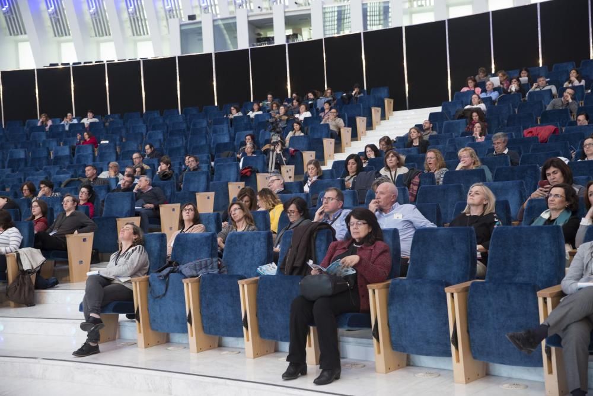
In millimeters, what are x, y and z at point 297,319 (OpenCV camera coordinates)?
(7, 574, 3324)

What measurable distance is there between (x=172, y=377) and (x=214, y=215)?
6.08ft

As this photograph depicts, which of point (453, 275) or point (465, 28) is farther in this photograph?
point (465, 28)

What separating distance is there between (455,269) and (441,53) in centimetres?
906

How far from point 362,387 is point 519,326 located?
2.37 feet

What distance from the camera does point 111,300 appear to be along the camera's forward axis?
14.0 ft

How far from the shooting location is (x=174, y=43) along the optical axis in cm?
1426

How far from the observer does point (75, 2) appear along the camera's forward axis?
48.7 ft

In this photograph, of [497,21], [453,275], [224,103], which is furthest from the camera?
[224,103]

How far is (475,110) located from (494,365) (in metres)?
4.96

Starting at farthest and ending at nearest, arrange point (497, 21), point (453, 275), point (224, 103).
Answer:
point (224, 103), point (497, 21), point (453, 275)

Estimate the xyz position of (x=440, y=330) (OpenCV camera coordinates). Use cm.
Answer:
(64, 59, 312)

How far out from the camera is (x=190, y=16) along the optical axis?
14.2 m

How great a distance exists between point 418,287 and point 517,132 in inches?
178

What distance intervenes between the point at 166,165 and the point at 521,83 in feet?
16.2

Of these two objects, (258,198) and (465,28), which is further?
(465,28)

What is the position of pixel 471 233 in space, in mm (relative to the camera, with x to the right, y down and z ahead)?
(802, 161, 3219)

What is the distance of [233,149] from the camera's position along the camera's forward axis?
29.9 feet

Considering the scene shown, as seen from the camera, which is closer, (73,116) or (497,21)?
(497,21)

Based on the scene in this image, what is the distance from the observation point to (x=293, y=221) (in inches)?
168

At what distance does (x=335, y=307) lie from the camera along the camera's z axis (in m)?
3.32

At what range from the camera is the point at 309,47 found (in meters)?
13.0

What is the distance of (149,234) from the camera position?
15.0 ft
